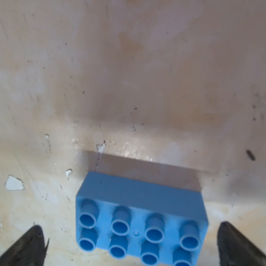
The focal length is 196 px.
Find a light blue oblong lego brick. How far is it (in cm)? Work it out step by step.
Location: (141, 224)
Opposite edges: (75, 205), (205, 237)
Apparent span = √((205 - 75)² + (237 - 205)²) = 134 px
True span ≈ 6.4 cm
Distance = focal length · true span / apparent span = 196 · 6.4 / 134 = 9.4 cm
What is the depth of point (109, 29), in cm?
8.5
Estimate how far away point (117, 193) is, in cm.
10.0
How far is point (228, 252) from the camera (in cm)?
8.7
